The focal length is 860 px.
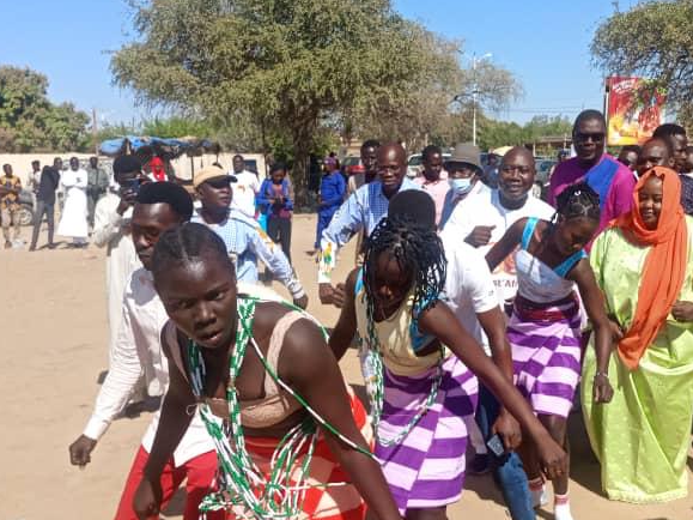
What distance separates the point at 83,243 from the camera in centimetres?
1988

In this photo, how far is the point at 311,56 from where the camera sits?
27255 millimetres

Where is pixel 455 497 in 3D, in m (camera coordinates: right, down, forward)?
(0.42, 0.93, 3.27)

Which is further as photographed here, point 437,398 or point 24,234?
point 24,234

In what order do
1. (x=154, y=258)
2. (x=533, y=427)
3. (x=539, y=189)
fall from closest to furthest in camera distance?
(x=154, y=258) → (x=533, y=427) → (x=539, y=189)

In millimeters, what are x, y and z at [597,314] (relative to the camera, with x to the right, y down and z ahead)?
(1240, 266, 4131)

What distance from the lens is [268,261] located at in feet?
17.6

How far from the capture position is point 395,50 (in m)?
27.6

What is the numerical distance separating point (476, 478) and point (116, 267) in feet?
10.1

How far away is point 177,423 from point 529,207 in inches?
133

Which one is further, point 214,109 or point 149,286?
point 214,109

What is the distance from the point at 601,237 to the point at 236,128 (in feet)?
85.2

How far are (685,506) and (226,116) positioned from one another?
82.8 feet

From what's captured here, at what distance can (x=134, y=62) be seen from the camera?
29182 millimetres

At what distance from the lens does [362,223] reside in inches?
258

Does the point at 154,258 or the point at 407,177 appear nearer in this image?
the point at 154,258

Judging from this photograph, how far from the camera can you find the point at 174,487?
331 centimetres

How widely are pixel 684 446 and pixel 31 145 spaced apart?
53.8 m

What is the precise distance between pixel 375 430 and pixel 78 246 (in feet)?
57.6

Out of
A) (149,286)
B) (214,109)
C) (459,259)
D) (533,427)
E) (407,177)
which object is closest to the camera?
(533,427)

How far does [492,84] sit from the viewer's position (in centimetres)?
6767

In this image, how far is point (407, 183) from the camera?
692cm

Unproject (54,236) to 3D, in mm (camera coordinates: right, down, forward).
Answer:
(-6922, -521, 21315)
